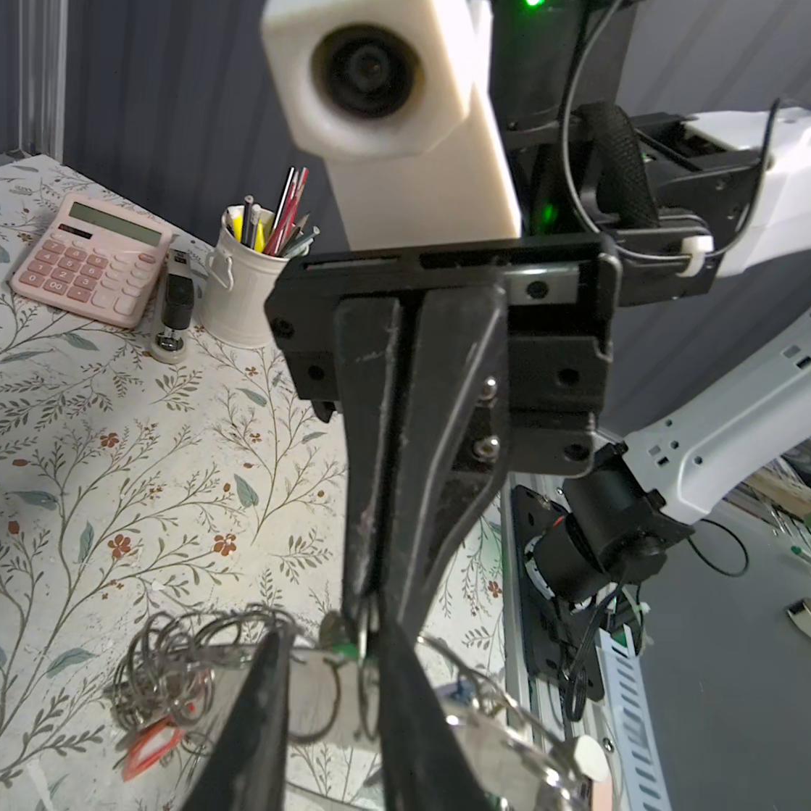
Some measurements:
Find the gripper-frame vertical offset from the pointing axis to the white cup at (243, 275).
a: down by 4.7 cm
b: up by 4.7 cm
a
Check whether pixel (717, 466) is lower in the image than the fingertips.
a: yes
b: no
b
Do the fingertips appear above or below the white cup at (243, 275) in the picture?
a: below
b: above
a
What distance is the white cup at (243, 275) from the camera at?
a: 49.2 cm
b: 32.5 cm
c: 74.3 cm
a
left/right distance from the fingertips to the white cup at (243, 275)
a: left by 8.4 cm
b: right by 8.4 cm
a
